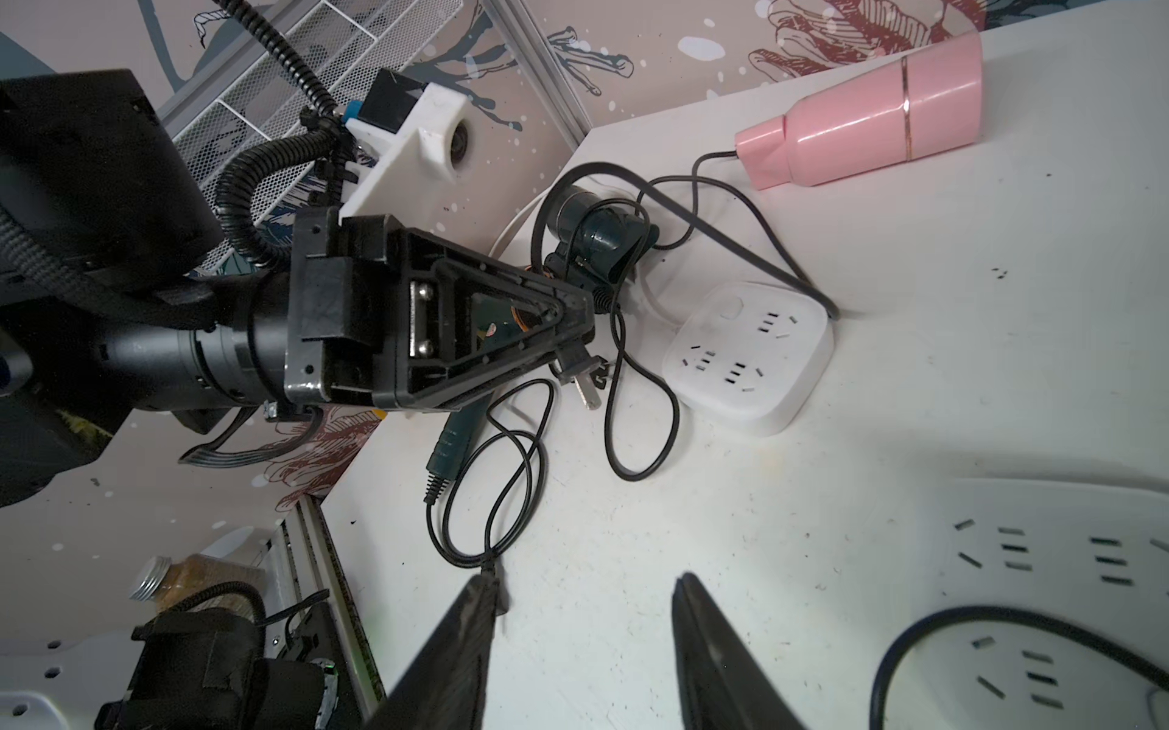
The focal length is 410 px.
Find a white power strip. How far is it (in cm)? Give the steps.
Pixel: (749, 353)
Endpoints: (712, 417), (787, 290)
Apparent span = √((787 − 712)² + (417 − 290)²) = 147 px
Physical span ≈ 10.1 cm
Distance from the camera = focal length × physical span / apparent span = 410 × 10.1 / 147 = 28.2 cm
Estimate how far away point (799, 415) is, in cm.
27.1
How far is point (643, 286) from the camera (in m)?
0.42
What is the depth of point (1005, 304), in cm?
23.8
